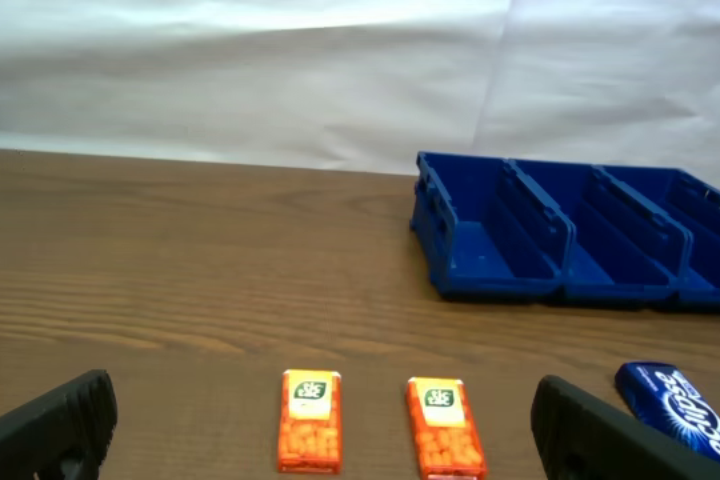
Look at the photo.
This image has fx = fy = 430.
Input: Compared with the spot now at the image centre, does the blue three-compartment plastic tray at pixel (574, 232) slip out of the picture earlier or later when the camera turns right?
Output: Later.
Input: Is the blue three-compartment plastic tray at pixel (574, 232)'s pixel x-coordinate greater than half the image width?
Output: Yes.
